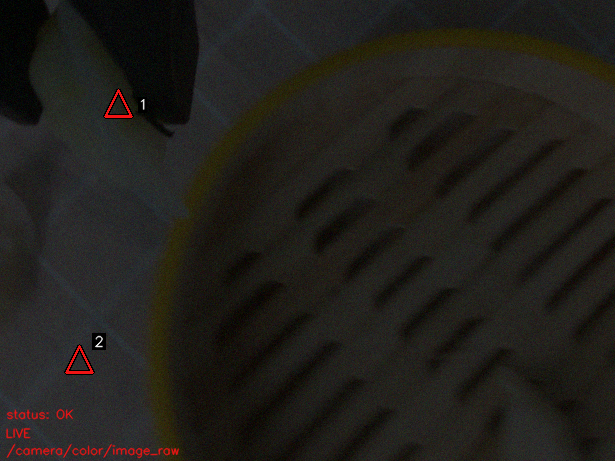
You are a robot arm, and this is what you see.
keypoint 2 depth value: 23.8 cm
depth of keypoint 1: 10.2 cm
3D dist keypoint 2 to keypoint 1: 16.5 cm
